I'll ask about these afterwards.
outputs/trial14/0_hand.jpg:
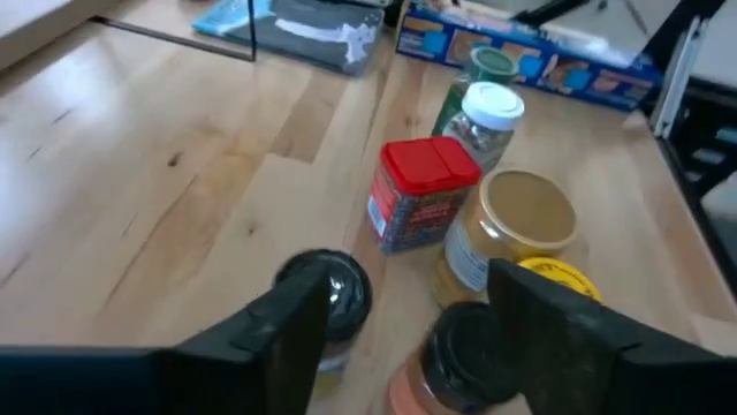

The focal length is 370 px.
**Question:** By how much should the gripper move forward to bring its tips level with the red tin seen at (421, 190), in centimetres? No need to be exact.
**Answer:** 14

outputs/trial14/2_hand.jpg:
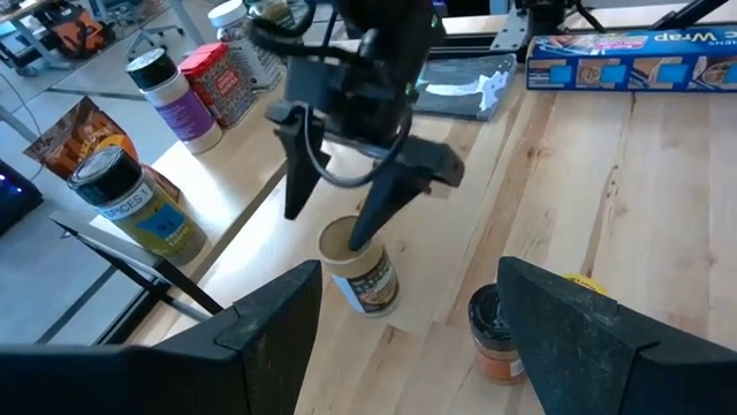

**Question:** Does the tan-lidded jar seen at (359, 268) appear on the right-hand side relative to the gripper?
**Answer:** No.

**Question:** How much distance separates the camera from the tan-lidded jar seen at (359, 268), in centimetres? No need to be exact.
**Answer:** 33

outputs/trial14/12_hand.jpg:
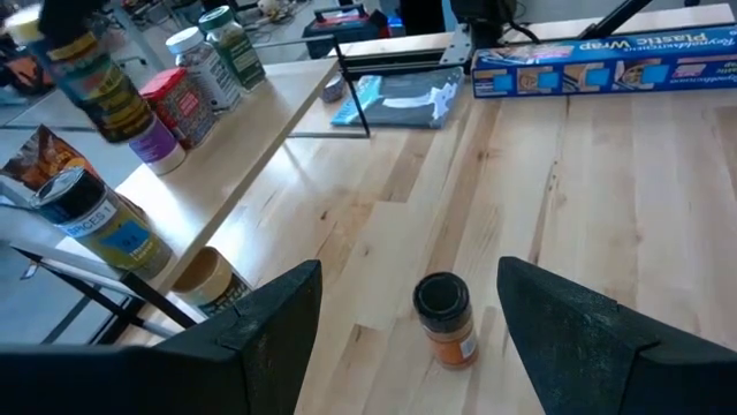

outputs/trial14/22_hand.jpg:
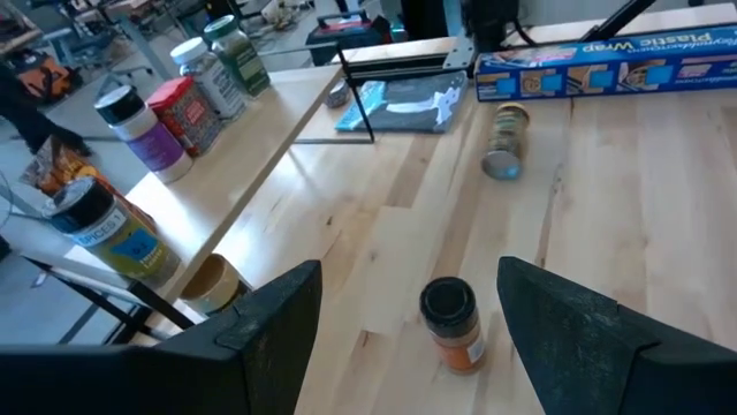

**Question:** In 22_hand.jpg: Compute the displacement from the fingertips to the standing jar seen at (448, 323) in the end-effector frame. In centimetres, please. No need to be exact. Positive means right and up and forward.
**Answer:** (5, -12, 14)

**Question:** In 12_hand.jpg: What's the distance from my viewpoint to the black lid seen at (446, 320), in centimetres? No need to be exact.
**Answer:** 28

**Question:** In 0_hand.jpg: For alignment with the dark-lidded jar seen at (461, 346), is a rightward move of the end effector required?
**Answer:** Yes.

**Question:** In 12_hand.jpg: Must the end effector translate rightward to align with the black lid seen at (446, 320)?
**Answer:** Yes.

